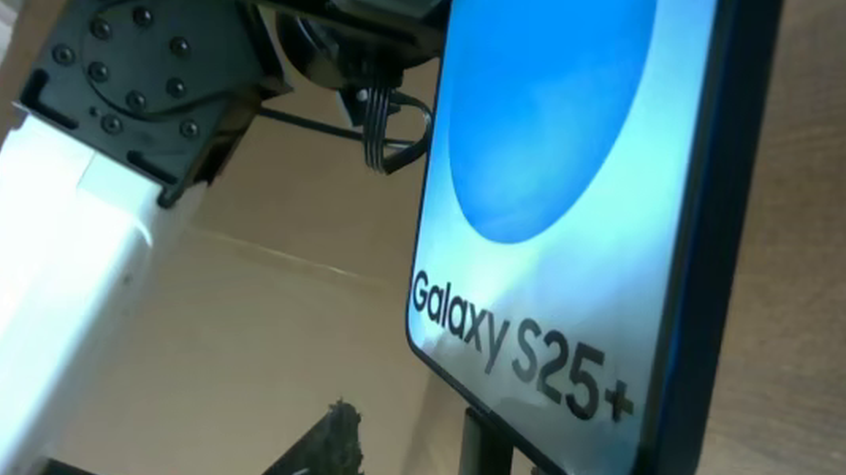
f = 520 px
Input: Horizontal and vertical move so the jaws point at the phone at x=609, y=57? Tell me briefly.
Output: 0.020m to the right and 0.065m up.
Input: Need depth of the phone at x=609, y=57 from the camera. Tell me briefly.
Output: It's roughly 0.066m from the lens.
